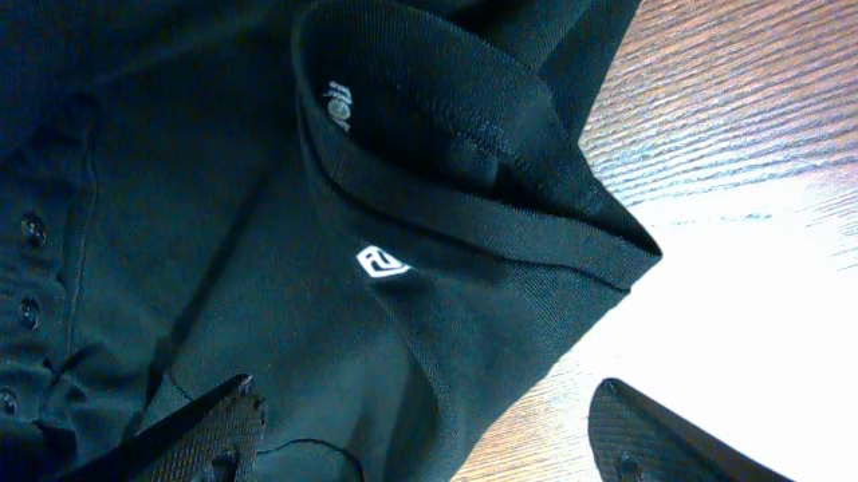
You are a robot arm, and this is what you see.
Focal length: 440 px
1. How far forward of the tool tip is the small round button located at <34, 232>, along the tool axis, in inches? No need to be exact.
3 inches
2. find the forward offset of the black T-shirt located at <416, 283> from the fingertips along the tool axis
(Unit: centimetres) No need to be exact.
4 centimetres
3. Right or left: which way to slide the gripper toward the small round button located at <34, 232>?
Left
